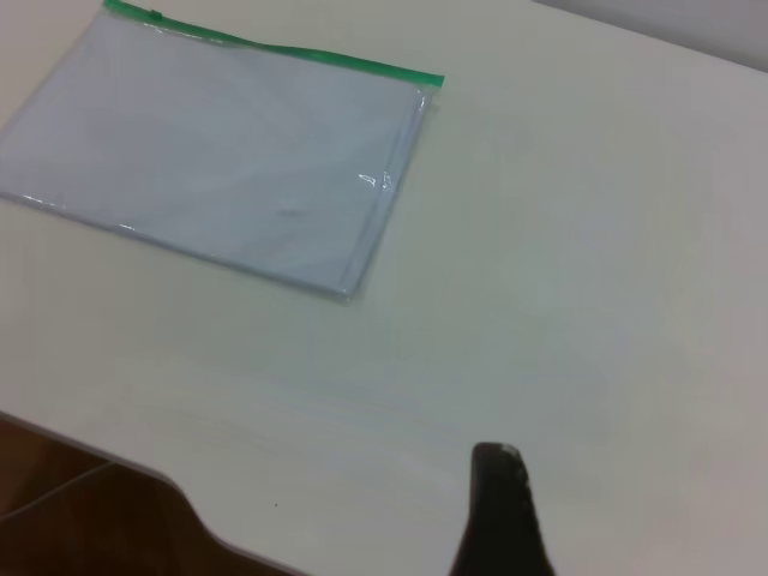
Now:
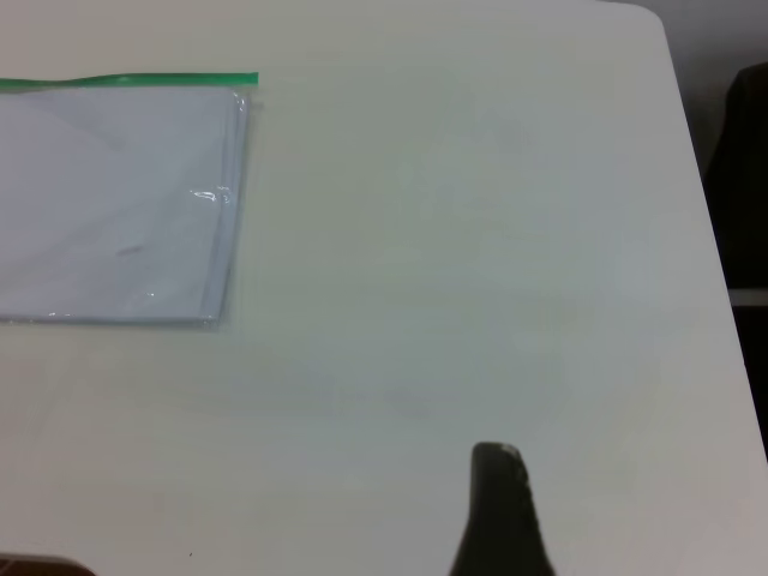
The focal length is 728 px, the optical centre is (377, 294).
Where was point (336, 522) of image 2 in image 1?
[418, 516]
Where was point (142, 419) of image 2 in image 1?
[263, 368]
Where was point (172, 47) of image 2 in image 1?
[369, 36]
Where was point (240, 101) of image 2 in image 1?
[421, 100]
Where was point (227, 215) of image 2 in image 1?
[383, 201]
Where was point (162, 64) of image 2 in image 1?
[357, 49]
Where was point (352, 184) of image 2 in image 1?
[508, 200]
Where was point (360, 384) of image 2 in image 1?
[471, 393]
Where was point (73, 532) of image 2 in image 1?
[179, 452]
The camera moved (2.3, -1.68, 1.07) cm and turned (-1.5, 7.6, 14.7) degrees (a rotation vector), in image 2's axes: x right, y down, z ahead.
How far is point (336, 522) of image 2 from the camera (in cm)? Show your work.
Same point in image 1: (418, 516)
Lens distortion: small
Corrected for the turn = (418, 516) rotated by (1.5, -7.6, -14.7) degrees = (374, 490)
Parallax in x = 374 - 336 = 38 px
Pixels from centre = 374 - 377 = -3 px
Depth = (focal length * move right - pixels from centre * move ahead) / parallax = (728 * 2.3 - (-3) * 1.07) / 38 = (1674.4 - (-3.21)) / 38 = 1677.61 / 38 = 44.1 cm
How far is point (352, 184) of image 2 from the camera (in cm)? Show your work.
Same point in image 1: (508, 200)
Lens distortion: small
Corrected for the turn = (508, 200) rotated by (1.5, -7.6, -14.7) degrees = (381, 164)
Parallax in x = 381 - 352 = 29 px
Pixels from centre = 381 - 377 = 4 px
Depth = (focal length * move right - pixels from centre * move ahead) / parallax = (728 * 2.3 - 4 * 1.07) / 29 = (1674.4 - 4.28) / 29 = 1670.12 / 29 = 57.6 cm
